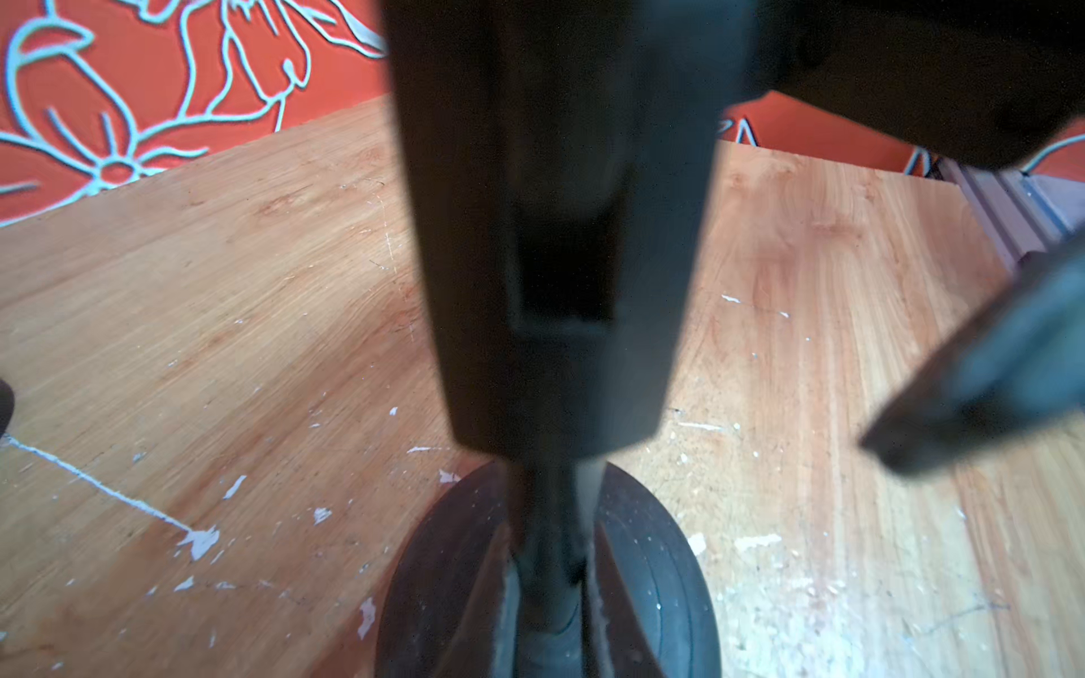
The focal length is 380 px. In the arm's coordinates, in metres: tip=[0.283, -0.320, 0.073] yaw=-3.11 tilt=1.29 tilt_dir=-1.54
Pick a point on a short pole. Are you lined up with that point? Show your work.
Short pole: at (551, 516)
Where the gripper would land if lowered straight down: (549, 611)
Gap right in the image: about 0.000 m
Gap up in the image: about -0.010 m, ignoring height (the point only appears above the landing spot because of the viewpoint)
Image right, in the arm's axes = (cos(yaw), sin(yaw)) = (cos(-3.11), sin(-3.11)) = (-1.000, -0.032)
Image up, in the arm's axes = (-sin(yaw), cos(yaw)) = (0.032, -1.000)
Move = gap right * image right + gap up * image up = 0.000 * (-1.000, -0.032) + (-0.010) * (0.032, -1.000) = (0.000, 0.010) m
Target = tip + move = (0.283, -0.320) + (0.000, 0.010) = (0.283, -0.310) m
Length of the move = sqrt(0.000^2 + 0.010^2) = 0.010 m
Lined up (within 0.02 m)? 0.010 < 0.02, so yes
